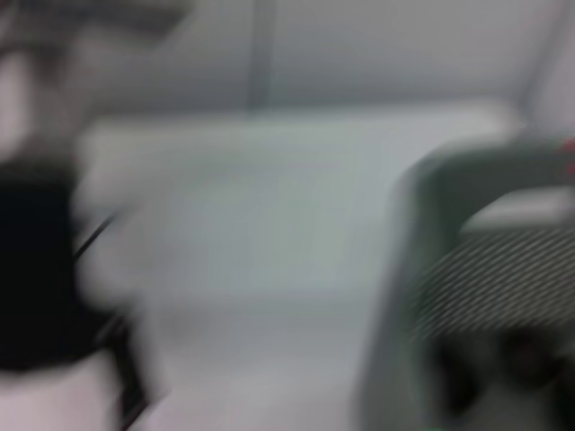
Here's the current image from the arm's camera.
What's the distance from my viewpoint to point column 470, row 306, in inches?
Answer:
About 16.0 in.
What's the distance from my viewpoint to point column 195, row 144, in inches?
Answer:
About 24.9 in.
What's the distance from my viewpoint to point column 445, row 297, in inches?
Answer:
About 15.4 in.
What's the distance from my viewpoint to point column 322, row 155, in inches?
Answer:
About 25.0 in.
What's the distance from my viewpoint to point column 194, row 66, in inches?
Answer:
About 24.4 in.
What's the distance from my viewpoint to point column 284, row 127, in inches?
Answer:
About 26.3 in.
